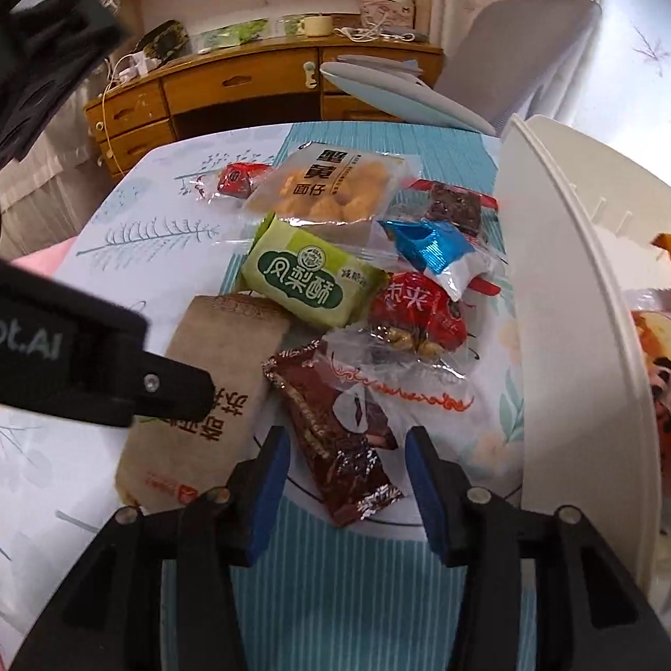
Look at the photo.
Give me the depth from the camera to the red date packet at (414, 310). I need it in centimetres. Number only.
13.6
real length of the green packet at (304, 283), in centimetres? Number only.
6.1
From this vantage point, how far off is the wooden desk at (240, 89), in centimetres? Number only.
68.6
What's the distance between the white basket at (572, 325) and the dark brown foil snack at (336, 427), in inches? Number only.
4.2
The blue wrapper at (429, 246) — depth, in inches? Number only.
5.5
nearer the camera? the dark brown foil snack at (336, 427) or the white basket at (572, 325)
white basket
